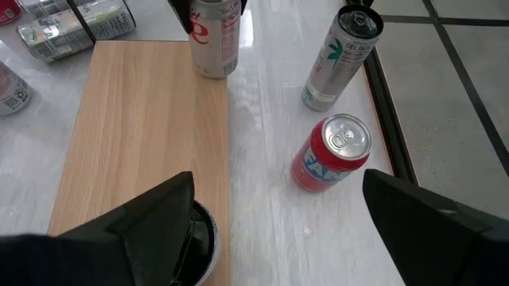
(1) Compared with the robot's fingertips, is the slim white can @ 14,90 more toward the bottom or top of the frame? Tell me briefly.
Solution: The slim white can @ 14,90 is closer to the top edge than the robot's fingertips.
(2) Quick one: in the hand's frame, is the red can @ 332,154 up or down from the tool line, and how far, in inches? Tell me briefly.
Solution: It's 1.9 in down.
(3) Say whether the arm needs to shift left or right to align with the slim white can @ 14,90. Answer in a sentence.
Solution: To line up with the slim white can @ 14,90, the gripper must shift left.
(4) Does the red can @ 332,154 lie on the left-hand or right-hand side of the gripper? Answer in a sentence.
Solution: From the hand's current position, the red can @ 332,154 is to the right.
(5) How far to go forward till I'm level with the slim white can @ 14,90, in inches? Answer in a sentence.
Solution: To be level with the slim white can @ 14,90, the gripper must still advance 10.1 in.
